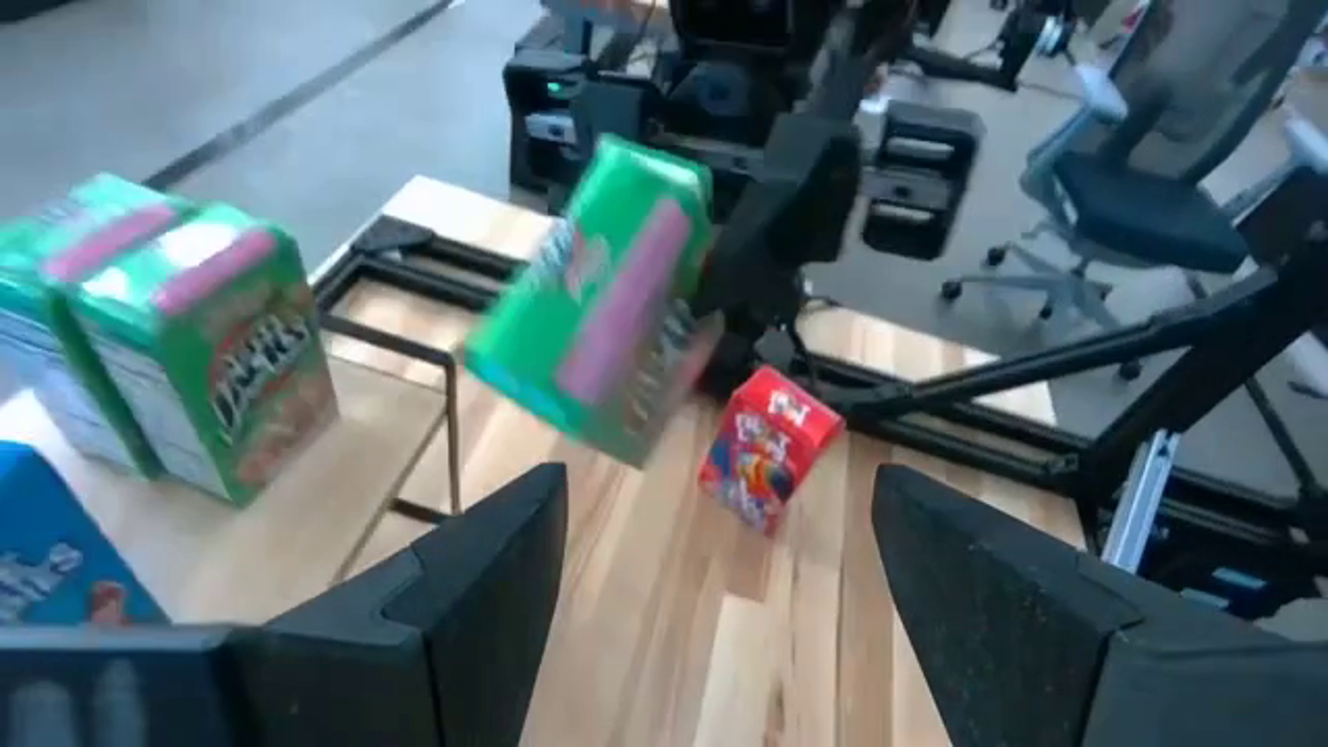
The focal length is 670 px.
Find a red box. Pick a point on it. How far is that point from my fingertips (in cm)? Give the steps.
Where the fingertips would meet: at (730, 496), depth ≈ 11.0 cm
Red box: at (777, 426), depth ≈ 47.8 cm
Forward = object depth - fingertip depth = 47.8 - 11.0 = 36.8 cm
Right of the fingertips ≈ 6.7 cm
Down from the fingertips ≈ 1.4 cm
Straight-line distance = √(forward² + right² + down²) = √(36.8² + 6.7² + 1.4²) = 37.4 cm
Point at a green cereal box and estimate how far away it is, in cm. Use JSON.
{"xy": [196, 312], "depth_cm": 25.3}
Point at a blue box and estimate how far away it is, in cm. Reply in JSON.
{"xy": [71, 584], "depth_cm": 22.3}
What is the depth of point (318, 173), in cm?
217.2
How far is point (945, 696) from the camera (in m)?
0.085
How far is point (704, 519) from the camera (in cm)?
54.7
